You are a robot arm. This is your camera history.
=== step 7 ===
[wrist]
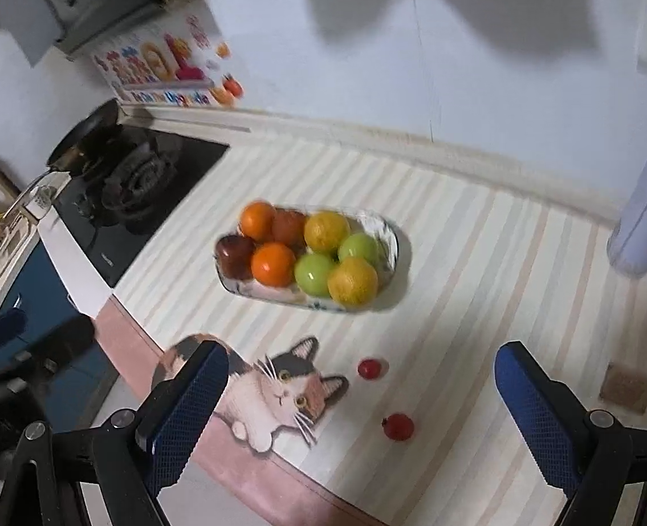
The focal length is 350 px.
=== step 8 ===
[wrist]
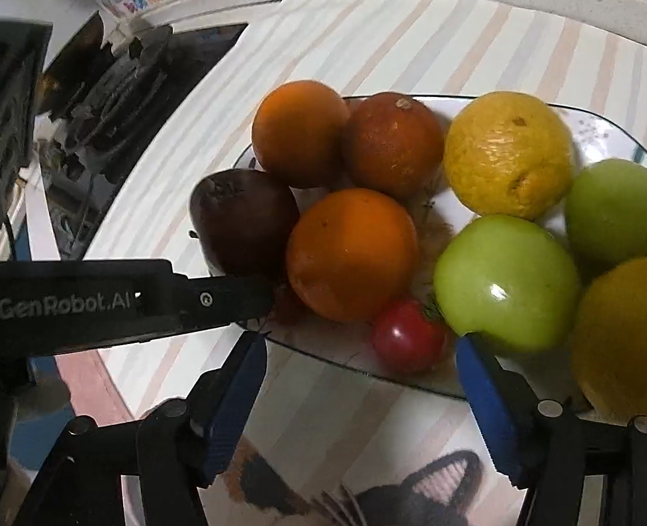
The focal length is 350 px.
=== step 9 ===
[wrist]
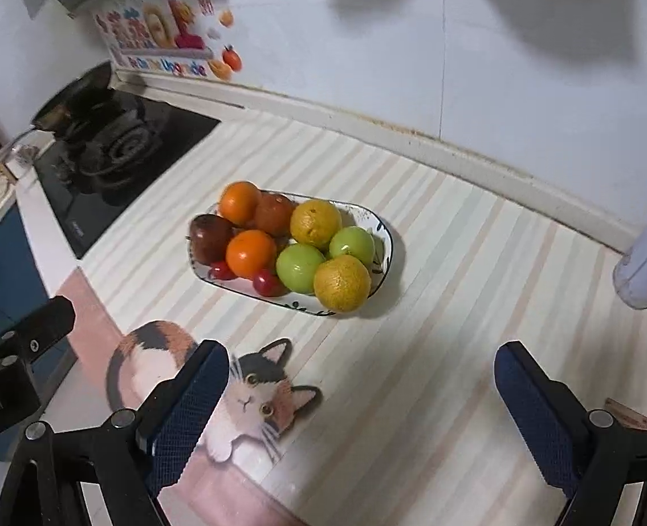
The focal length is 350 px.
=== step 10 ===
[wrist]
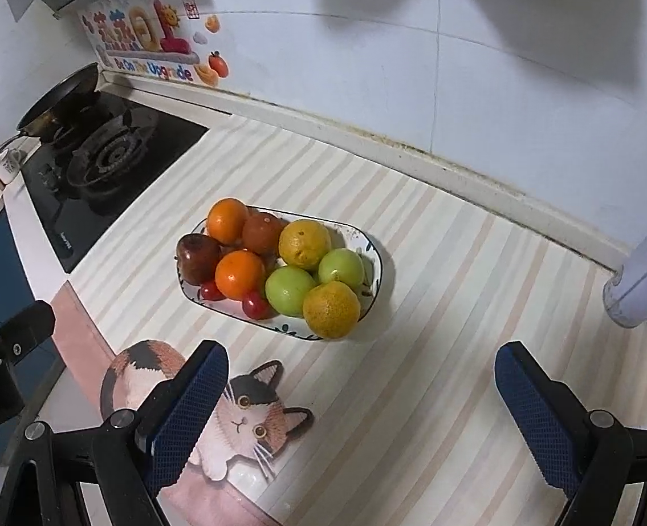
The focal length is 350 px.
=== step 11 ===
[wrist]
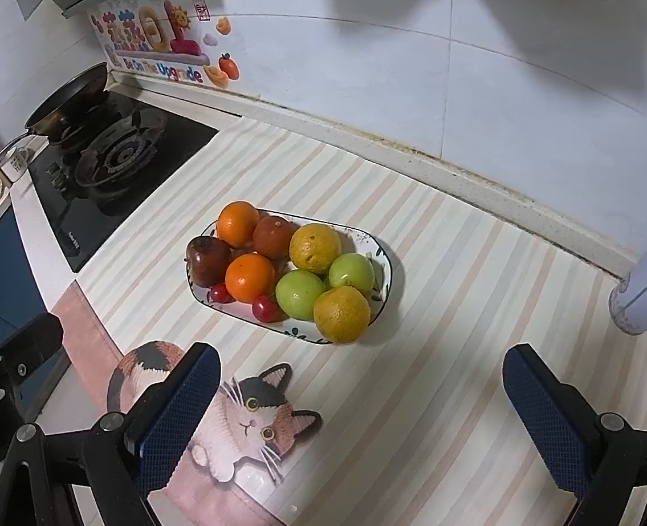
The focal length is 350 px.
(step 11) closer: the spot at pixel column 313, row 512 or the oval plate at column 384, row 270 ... the spot at pixel column 313, row 512
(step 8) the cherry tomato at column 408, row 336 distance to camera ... 13 centimetres
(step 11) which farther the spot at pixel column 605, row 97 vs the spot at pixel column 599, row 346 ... the spot at pixel column 599, row 346
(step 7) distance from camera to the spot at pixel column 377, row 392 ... 39 centimetres
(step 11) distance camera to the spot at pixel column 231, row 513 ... 31 centimetres
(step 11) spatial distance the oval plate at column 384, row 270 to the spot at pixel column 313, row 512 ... 29 centimetres
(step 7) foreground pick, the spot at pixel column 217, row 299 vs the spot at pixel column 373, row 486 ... the spot at pixel column 373, row 486
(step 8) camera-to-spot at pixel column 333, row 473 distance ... 17 centimetres
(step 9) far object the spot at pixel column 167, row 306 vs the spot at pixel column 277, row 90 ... the spot at pixel column 277, row 90
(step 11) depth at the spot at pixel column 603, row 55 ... 21 centimetres
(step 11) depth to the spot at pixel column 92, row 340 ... 46 centimetres
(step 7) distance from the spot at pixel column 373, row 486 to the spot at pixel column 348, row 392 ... 12 centimetres
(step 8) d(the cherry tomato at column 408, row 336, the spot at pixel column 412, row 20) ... 28 centimetres
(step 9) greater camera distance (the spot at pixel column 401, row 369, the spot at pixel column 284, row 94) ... the spot at pixel column 284, row 94
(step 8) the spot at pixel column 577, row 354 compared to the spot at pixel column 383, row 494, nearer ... the spot at pixel column 577, row 354
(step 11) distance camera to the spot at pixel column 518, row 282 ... 40 centimetres
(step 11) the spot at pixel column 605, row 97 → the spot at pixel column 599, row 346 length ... 30 centimetres
